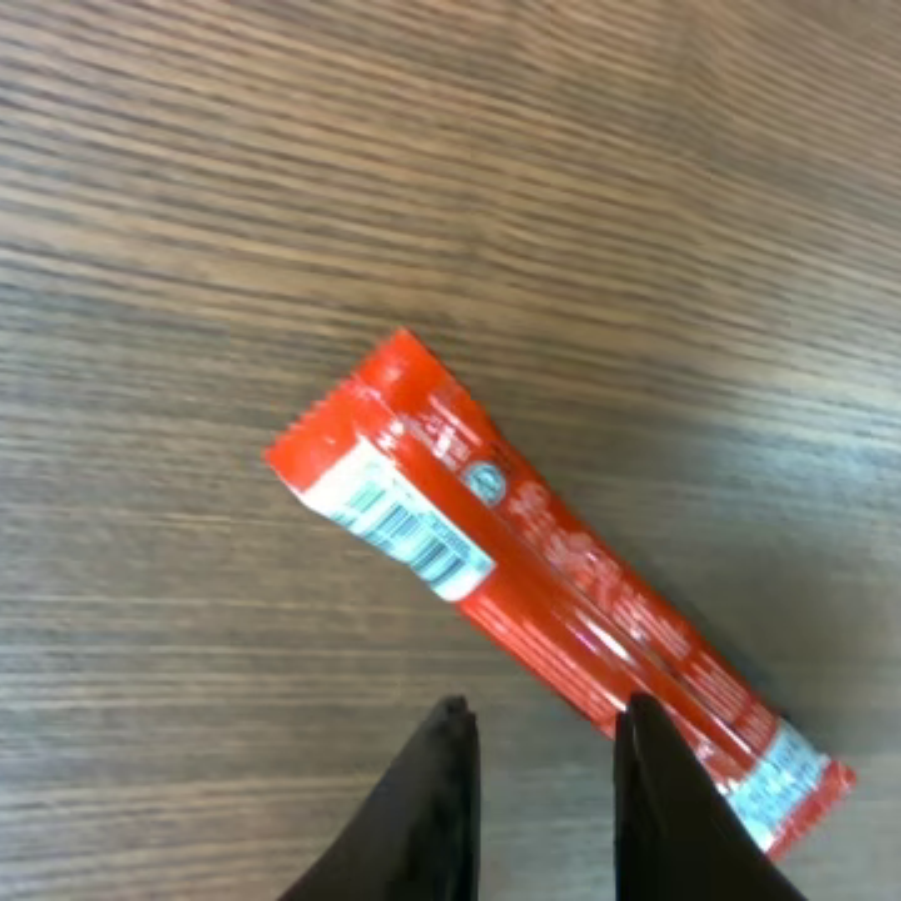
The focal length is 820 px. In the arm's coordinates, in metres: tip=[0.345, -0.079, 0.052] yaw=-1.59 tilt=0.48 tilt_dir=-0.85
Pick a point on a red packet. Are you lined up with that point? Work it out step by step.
Red packet: at (396, 461)
Where the gripper would land: (431, 593)
Gap right in the image ≈ -0.006 m
Gap up in the image ≈ 0.026 m
Image right, in the arm's axes = (cos(yaw), sin(yaw)) = (cos(-1.59), sin(-1.59)) = (-0.019, -1.000)
Image up, in the arm's axes = (-sin(yaw), cos(yaw)) = (1.000, -0.019)
Move = gap right × image right + gap up × image up = -0.006 × (-0.019, -1.000) + 0.026 × (1.000, -0.019) = (0.026, 0.006) m
Goal = tip + move = (0.345, -0.079) + (0.026, 0.006) = (0.371, -0.073) m
Distance to move = √(0.026² + 0.006²) = 0.027 m
Lined up (within 0.02 m)? 0.027 ≥ 0.02, so no
